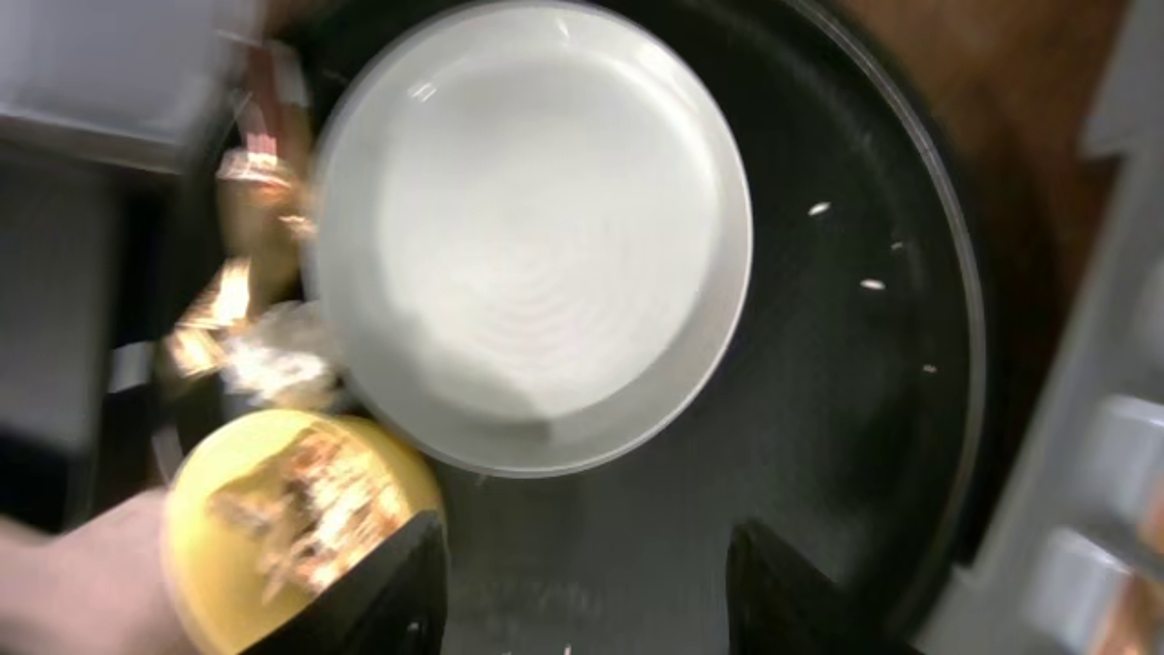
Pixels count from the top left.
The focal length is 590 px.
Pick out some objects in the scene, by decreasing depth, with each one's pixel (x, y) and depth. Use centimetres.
- white plate: [531, 253], 25.8 cm
- clear plastic wrapper: [288, 357], 25.0 cm

